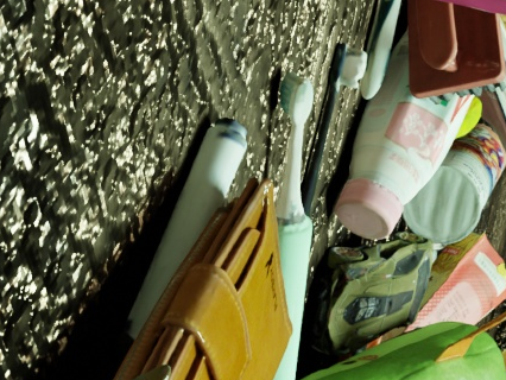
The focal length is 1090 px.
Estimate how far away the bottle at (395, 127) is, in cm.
75.2
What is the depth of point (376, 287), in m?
0.749
